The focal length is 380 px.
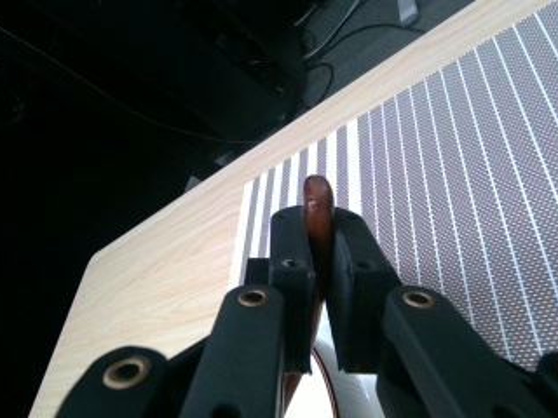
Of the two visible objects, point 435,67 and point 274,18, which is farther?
point 274,18

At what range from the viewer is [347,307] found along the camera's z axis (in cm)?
7.7

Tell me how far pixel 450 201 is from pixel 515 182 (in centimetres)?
3.6

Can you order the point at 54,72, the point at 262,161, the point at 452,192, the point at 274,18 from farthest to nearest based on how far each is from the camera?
the point at 274,18, the point at 54,72, the point at 262,161, the point at 452,192

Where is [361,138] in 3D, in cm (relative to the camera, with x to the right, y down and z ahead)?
(6.9, -5.9, 31.8)

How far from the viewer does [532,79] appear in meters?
0.228

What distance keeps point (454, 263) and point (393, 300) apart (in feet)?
0.535

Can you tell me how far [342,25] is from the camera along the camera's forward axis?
184.2cm

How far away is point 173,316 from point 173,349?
0.040 m

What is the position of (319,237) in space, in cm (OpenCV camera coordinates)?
(1.0, 0.7, 9.6)

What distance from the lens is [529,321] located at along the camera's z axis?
174 mm

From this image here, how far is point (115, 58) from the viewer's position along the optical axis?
1352 millimetres

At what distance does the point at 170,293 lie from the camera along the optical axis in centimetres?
43.9

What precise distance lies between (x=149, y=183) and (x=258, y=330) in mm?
1644

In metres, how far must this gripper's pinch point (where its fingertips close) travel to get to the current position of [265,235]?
0.241

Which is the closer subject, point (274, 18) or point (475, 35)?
point (475, 35)

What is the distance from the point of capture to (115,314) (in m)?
0.529

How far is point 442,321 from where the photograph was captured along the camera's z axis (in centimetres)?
6.3

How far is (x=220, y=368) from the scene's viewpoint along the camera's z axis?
0.053m

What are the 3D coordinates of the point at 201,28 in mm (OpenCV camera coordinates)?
(-302, -701, 1463)

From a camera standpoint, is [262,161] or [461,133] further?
[262,161]

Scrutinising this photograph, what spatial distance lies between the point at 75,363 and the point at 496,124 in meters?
0.611

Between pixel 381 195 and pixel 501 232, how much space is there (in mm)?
88

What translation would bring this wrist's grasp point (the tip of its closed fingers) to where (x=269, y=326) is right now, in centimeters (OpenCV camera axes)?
(-0.9, 1.3, -5.0)

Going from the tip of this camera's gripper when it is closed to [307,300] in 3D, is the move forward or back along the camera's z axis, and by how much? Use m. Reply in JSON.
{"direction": "back", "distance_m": 0.035}

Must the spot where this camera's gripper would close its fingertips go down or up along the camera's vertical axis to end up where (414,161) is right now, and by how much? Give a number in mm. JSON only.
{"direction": "up", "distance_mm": 40}

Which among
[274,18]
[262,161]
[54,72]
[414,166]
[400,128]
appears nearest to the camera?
[414,166]
